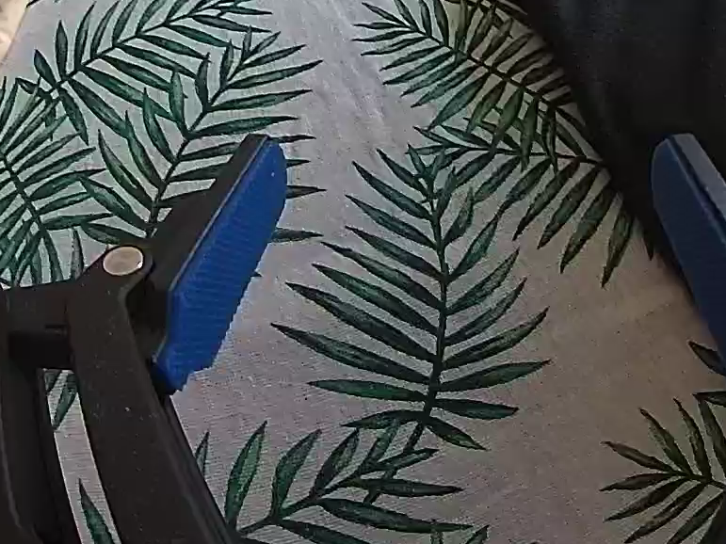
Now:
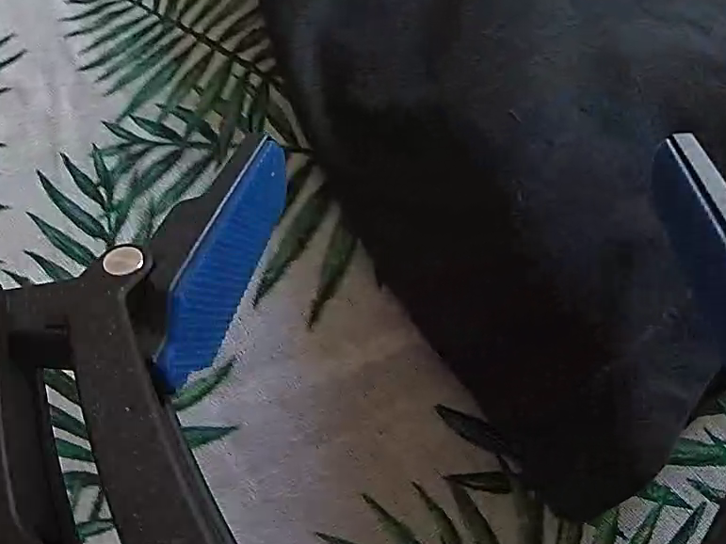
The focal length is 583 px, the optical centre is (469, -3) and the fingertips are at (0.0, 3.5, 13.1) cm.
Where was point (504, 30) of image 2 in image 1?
out of view
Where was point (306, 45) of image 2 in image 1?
[595, 81]
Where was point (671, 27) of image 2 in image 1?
out of view
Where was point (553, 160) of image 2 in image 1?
out of view
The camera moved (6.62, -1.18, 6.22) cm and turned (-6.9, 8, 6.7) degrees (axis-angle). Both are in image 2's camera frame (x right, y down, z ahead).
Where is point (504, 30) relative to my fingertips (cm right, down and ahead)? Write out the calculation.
Match in image 1: out of view, so can't triangulate
Depth ≈ 16.7 cm
Right of the camera = (x - centre x) · depth / focal length = (504 - 469) · 16.7 / 583 = 1.0 cm
Down from the camera = (y - centre y) · depth / focal length = (30 - (-3)) · 16.7 / 583 = 0.9 cm
Offset = (right, down, depth) - fingertips = (1.0, 0.9, 16.7) - (0.0, 3.5, 13.1) = (1.0, -2.6, 3.6) cm
Would closing now pinch that exact spot? no
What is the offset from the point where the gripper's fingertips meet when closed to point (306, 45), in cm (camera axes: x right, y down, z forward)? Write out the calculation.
Match in image 1: (595, 81)
Lens distortion: small
Corrected for the turn = (595, 81) rotated by (6.9, -8, -6.7) degrees = (516, -1)
Disparity in x = 516 - 306 = 210 px
Pixels from centre = 516 - 469 = 47 px
Depth = (focal length · move right - pixels from centre · move ahead) / disparity = (583 · 6.62 - 47 · 6.22) / 210 = (3859.46 - 292.34) / 210 = 3567.12 / 210 = 17.0 cm
Right of the camera = (x - centre x) · depth / focal length = (306 - 469) · 17.0 / 583 = -4.8 cm
Down from the camera = (y - centre y) · depth / focal length = (45 - (-3)) · 17.0 / 583 = 1.4 cm
Offset = (right, down, depth) - fingertips = (-4.8, 1.4, 17.0) - (0.0, 3.5, 13.1) = (-4.8, -2.1, 3.9) cm
Would closing now pinch that exact spot? no
